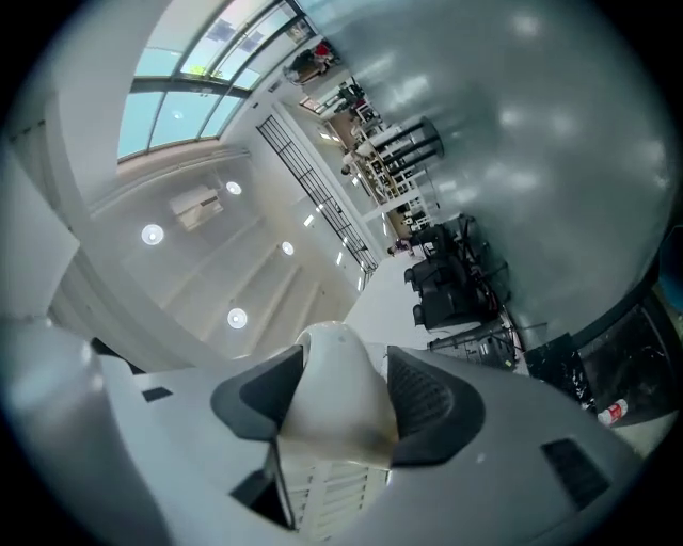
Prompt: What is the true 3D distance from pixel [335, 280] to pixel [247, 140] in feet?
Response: 25.6ft.

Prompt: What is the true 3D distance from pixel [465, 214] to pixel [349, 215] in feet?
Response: 16.3ft.

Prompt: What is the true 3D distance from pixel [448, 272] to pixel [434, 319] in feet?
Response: 2.3ft.

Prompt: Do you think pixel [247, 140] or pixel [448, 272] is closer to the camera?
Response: Pixel [448, 272].

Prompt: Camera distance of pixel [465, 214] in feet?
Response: 6.3ft.

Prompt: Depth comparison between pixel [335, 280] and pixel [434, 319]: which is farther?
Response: Pixel [335, 280].

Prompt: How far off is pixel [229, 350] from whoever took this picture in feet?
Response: 13.0ft.

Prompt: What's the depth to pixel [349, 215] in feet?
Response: 21.1ft.

